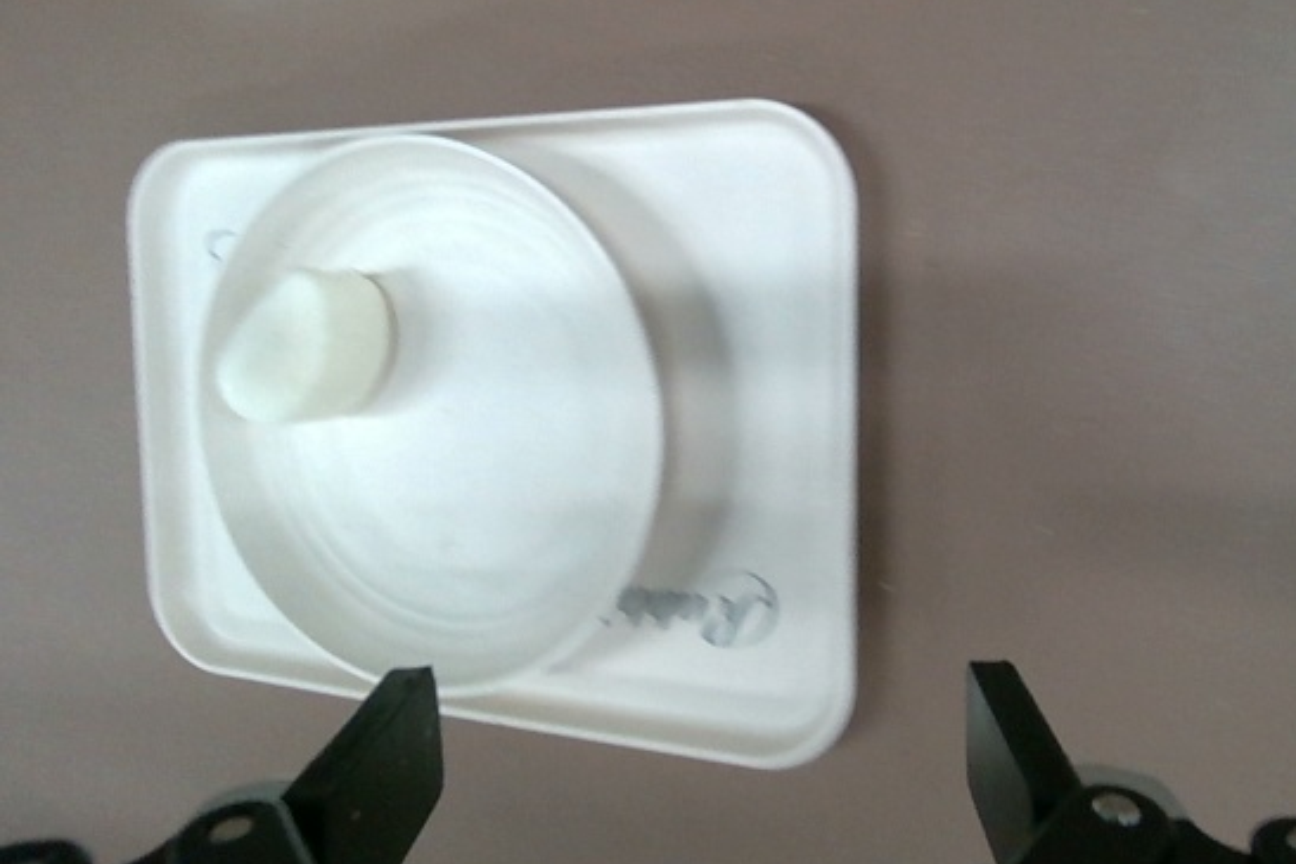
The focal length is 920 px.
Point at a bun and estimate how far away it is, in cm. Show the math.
Location: (304, 346)
Endpoints: (304, 271), (304, 420)
Span in the image = 420 - 271 = 149 px
Actual span ≈ 5.4 cm
Depth = focal length * actual span / span in the image = 920 * 5.4 / 149 = 33.3 cm
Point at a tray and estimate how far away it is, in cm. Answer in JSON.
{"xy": [771, 370], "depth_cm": 30.6}
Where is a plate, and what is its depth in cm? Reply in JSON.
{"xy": [475, 467], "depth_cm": 34.5}
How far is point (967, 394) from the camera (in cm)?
29.0
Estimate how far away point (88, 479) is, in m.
0.42
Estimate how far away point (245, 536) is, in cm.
36.0
